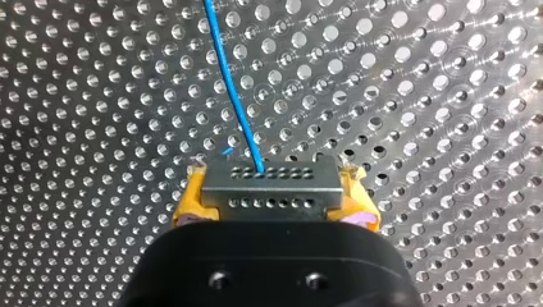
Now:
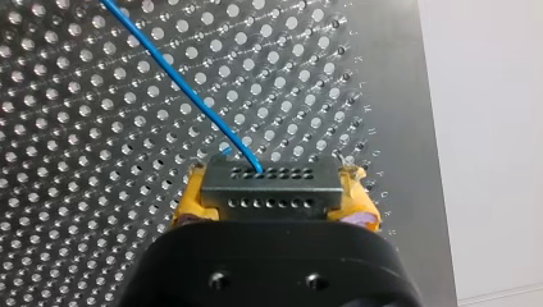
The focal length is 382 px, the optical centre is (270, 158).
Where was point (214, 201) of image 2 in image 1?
moved
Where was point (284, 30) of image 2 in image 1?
out of view
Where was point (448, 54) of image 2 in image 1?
out of view
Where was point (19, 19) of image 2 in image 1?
out of view
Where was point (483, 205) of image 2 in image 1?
out of view
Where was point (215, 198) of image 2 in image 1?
moved
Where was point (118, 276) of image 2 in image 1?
[448, 297]
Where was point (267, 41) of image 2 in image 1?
out of view
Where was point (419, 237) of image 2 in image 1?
out of view
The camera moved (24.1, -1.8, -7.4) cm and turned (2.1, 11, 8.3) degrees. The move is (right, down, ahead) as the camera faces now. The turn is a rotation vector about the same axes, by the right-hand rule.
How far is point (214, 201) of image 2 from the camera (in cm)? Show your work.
Same point in image 1: it moved, so can't triangulate
Depth ≈ 11.8 cm
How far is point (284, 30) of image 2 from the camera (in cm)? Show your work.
Same point in image 1: out of view, so can't triangulate
Depth ≈ 29.1 cm
